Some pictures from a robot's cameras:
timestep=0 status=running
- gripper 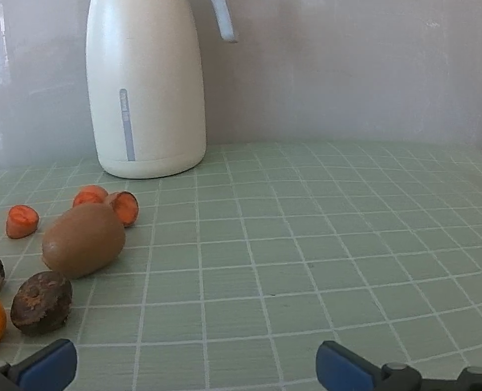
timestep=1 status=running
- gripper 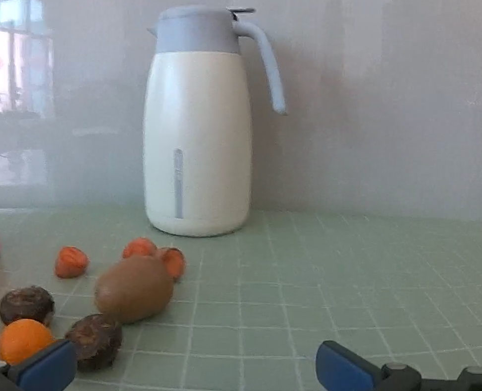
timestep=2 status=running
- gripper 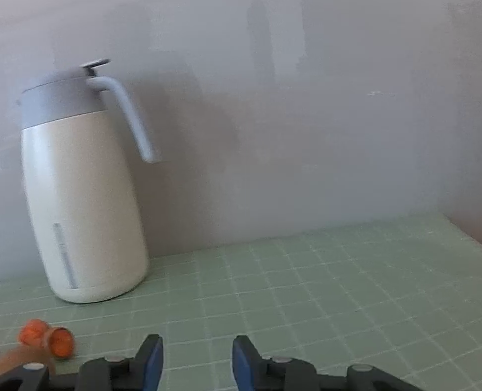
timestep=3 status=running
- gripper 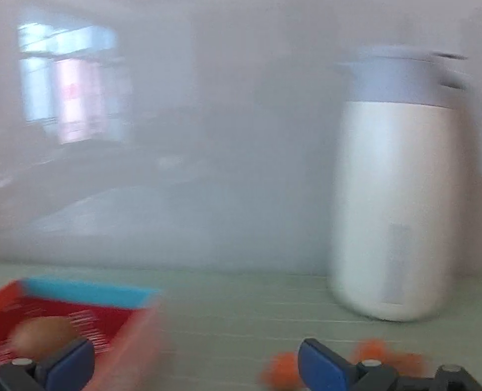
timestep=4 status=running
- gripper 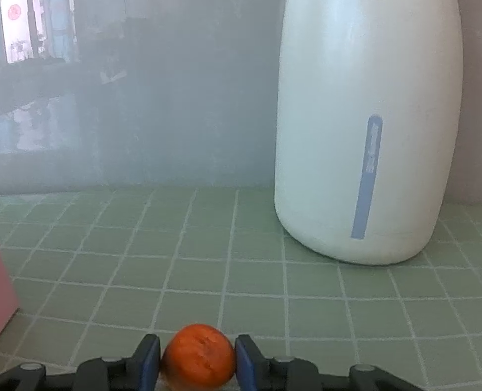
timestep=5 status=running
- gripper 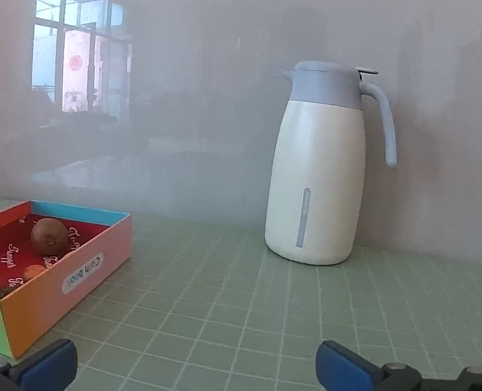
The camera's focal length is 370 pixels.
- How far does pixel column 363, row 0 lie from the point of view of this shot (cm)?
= 50.8
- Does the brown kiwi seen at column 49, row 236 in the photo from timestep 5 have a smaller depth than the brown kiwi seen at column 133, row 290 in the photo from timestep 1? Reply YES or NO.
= NO
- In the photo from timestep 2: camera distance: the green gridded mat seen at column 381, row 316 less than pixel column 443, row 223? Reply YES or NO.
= YES
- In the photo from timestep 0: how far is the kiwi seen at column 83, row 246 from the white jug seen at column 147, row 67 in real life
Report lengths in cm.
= 20.0
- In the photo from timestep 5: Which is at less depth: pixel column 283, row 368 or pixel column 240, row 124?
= pixel column 283, row 368
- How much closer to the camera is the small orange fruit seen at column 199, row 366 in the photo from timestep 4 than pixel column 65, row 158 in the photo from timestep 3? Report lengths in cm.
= 39.0
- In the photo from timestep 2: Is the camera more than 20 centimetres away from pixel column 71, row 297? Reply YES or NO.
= YES
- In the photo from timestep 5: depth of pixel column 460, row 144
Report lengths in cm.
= 52.3
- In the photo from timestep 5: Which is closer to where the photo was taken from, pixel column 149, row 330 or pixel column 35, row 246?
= pixel column 149, row 330
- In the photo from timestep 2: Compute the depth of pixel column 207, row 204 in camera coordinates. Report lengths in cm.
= 50.5
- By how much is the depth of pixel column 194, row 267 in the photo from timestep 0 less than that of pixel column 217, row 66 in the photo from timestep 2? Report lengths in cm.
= 22.4
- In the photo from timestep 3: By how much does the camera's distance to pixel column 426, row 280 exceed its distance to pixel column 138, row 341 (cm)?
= 7.1
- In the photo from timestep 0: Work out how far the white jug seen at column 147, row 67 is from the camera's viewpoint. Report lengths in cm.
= 34.3
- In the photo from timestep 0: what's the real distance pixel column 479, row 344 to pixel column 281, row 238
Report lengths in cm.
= 16.5
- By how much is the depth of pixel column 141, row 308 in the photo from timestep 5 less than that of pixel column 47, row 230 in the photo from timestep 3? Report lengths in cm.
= 19.9
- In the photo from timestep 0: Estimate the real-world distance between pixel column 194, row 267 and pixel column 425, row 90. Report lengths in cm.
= 46.1
